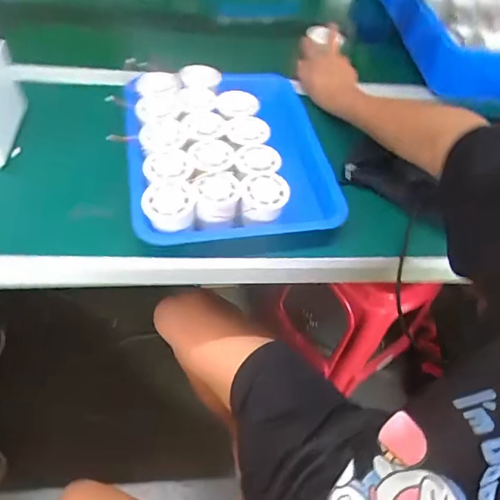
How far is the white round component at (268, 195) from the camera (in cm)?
51.5
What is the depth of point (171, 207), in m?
0.479
